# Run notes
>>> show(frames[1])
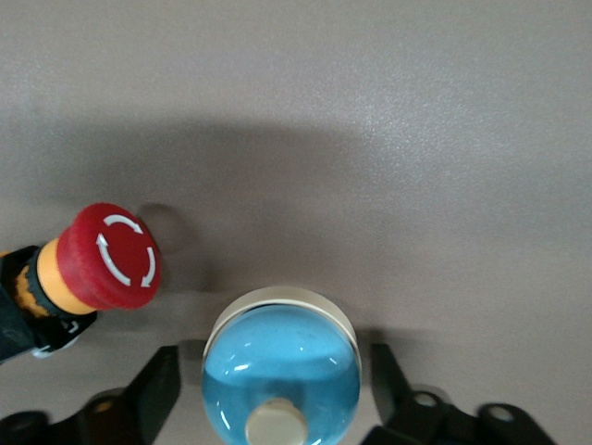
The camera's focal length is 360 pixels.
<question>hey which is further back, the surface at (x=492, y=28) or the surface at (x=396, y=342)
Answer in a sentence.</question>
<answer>Checking the surface at (x=492, y=28) against the surface at (x=396, y=342), the farther from the camera turns out to be the surface at (x=396, y=342).</answer>
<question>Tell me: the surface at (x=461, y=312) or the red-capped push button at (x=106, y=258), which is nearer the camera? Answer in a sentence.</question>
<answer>Of the red-capped push button at (x=106, y=258) and the surface at (x=461, y=312), the one nearer the lens is the red-capped push button at (x=106, y=258).</answer>
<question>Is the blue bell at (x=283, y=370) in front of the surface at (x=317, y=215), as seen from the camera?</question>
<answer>yep</answer>
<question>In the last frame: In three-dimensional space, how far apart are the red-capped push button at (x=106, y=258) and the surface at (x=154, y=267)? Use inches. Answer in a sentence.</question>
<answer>The real-world distance between the red-capped push button at (x=106, y=258) and the surface at (x=154, y=267) is approximately 0.9 inches.</answer>
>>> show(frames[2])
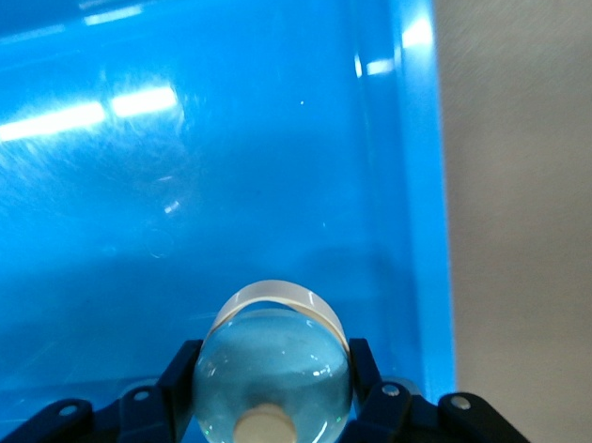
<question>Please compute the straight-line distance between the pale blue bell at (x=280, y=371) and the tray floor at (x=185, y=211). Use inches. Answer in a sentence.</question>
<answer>The distance from the pale blue bell at (x=280, y=371) to the tray floor at (x=185, y=211) is 3.9 inches.</answer>
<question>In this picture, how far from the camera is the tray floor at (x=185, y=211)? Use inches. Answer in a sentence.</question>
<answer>Judging by eye, the tray floor at (x=185, y=211) is 7.3 inches from the camera.</answer>
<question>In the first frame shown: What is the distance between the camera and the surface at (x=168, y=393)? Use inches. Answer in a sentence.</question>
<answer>Along the camera's viewing axis, the surface at (x=168, y=393) is 5.5 inches out.</answer>
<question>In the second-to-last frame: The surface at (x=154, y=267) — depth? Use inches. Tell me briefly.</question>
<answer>The surface at (x=154, y=267) is at a depth of 5.4 inches.</answer>
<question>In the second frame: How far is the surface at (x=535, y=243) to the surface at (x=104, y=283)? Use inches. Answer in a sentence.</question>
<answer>From the surface at (x=535, y=243) to the surface at (x=104, y=283) it is 8.9 inches.</answer>
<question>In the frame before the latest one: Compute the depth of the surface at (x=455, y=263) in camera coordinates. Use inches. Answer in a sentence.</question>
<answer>The image puts the surface at (x=455, y=263) at a depth of 5.6 inches.</answer>
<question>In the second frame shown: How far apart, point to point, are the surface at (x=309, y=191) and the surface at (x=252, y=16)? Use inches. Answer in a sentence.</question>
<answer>A string stretched from the surface at (x=309, y=191) to the surface at (x=252, y=16) would measure 3.1 inches.</answer>
